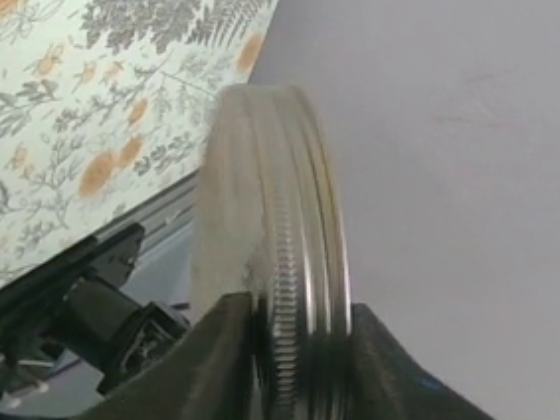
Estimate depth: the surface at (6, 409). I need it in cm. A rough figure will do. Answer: 66
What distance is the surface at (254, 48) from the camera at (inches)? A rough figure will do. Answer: 29
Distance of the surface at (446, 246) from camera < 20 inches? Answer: Nope.
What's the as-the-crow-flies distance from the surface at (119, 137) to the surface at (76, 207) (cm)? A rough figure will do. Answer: 6
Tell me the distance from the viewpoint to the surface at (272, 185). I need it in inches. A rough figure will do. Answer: 5
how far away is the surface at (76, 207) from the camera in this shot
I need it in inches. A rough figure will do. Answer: 23
